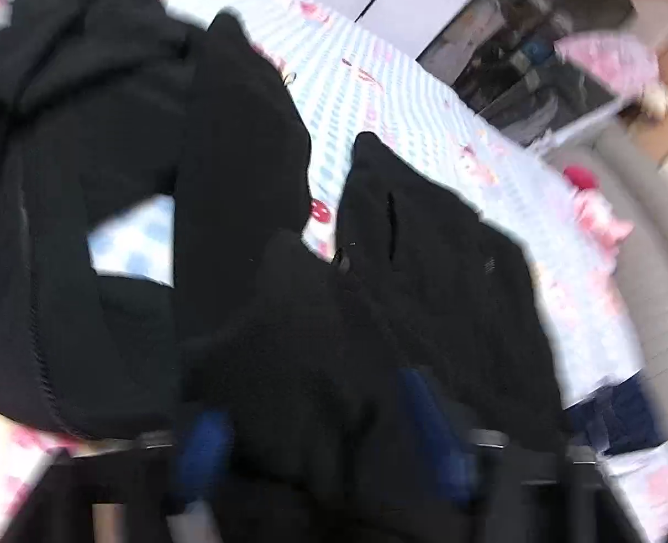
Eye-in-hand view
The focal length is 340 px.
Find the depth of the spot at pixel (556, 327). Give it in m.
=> about 0.517 meters
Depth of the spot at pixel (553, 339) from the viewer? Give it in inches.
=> about 19.5 inches
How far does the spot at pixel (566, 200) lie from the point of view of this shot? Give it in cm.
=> about 88.0 centimeters
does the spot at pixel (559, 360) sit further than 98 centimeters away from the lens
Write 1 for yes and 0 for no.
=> 0
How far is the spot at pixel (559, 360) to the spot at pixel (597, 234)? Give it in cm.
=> about 57.4 centimeters
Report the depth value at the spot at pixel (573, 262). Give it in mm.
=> about 694 millimeters
